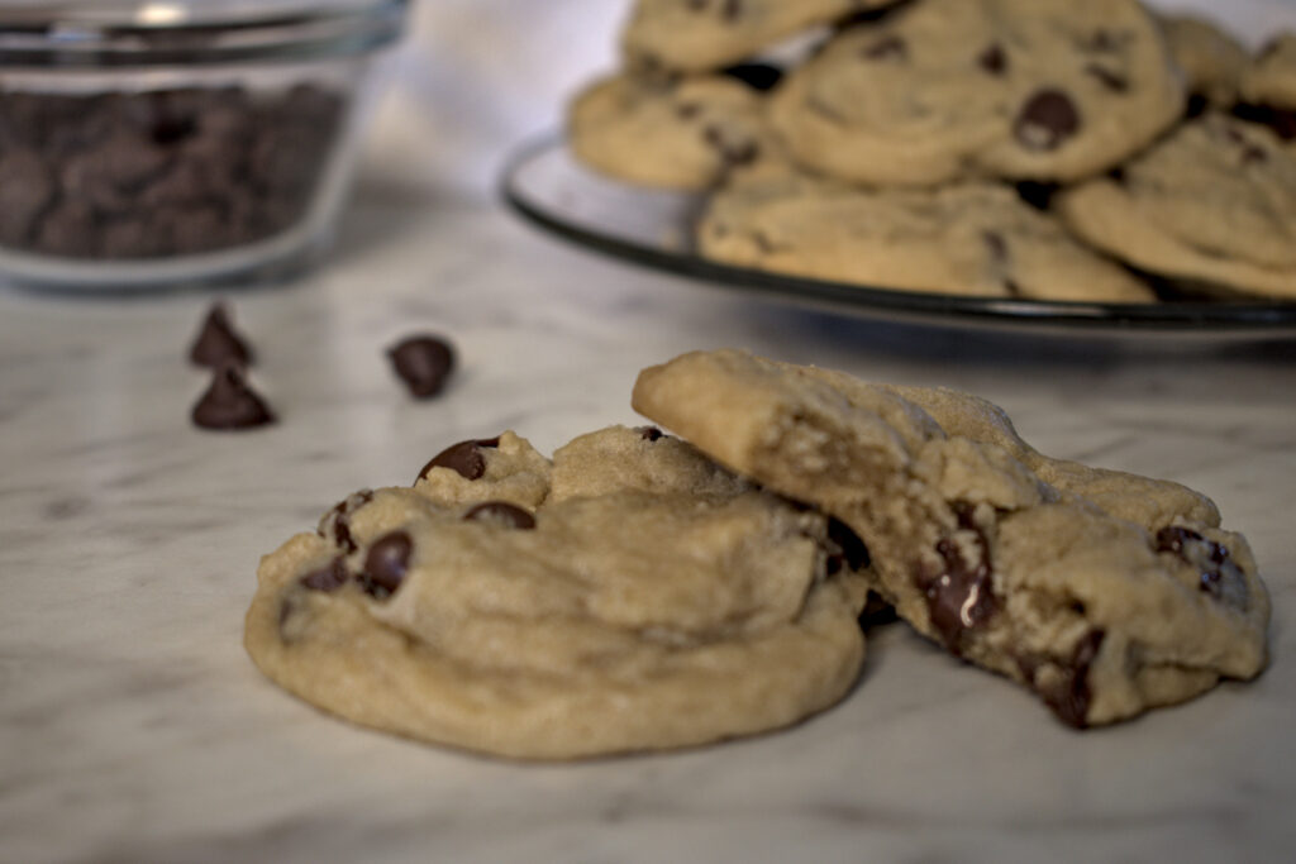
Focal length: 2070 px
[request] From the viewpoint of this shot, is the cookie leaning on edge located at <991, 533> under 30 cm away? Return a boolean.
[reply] true
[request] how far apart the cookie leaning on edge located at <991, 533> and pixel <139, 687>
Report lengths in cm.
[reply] 9.4 cm
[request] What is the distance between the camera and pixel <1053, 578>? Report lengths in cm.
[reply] 21.9 cm
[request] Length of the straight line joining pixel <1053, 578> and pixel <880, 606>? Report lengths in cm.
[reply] 2.4 cm
